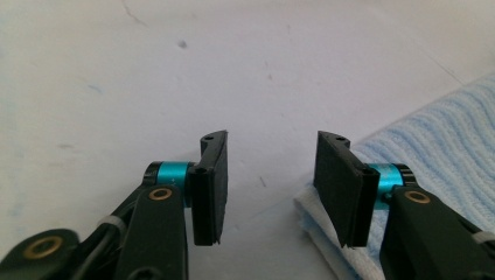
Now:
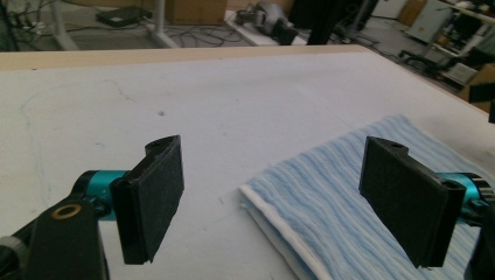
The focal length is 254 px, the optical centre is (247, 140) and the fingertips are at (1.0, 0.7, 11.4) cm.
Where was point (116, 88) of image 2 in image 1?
[122, 5]
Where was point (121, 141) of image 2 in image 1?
[126, 85]
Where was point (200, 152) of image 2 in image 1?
[235, 103]
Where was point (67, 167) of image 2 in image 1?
[48, 121]
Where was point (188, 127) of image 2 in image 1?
[219, 66]
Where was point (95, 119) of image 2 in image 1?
[91, 52]
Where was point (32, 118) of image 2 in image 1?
[4, 46]
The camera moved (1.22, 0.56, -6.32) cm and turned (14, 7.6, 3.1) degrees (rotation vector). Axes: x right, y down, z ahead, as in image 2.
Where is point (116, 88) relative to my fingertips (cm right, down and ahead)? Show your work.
Same point in image 1: (122, 5)
Lens distortion: small
Corrected for the turn = (122, 5) rotated by (-14, -7.6, -3.1) degrees = (86, 77)
Disparity in x = 86 - 116 = -30 px
Pixels from centre = 86 - 247 = -161 px
Depth = (focal length * move right - pixels from centre * move ahead) / disparity = (254 * 1.22 - (-161) * (-6.32)) / (-30) = (309.88 - 1017.52) / (-30) = -707.64 / (-30) = 23.6 cm
Right of the camera ~ -12.3 cm
Down from the camera ~ -4.9 cm
Offset = (right, down, depth) - fingertips = (-12.3, -4.9, 23.6) - (1.0, 0.7, 11.4) = (-13.3, -5.6, 12.2) cm
Between the fingers? no
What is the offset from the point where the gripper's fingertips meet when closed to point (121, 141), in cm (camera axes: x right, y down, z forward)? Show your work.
Same point in image 1: (126, 85)
Lens distortion: small
Corrected for the turn = (126, 85) rotated by (-14, -7.6, -3.1) degrees = (83, 154)
Disparity in x = 83 - 121 = -38 px
Pixels from centre = 83 - 247 = -164 px
Depth = (focal length * move right - pixels from centre * move ahead) / disparity = (254 * 1.22 - (-164) * (-6.32)) / (-38) = (309.88 - 1036.48) / (-38) = -726.6 / (-38) = 19.1 cm
Right of the camera = (x - centre x) * depth / focal length = (121 - 247) * 19.1 / 254 = -9.5 cm
Down from the camera = (y - centre y) * depth / focal length = (141 - 140) * 19.1 / 254 = 0.1 cm
Offset = (right, down, depth) - fingertips = (-9.5, 0.1, 19.1) - (1.0, 0.7, 11.4) = (-10.5, -0.6, 7.7) cm
Between the fingers? no
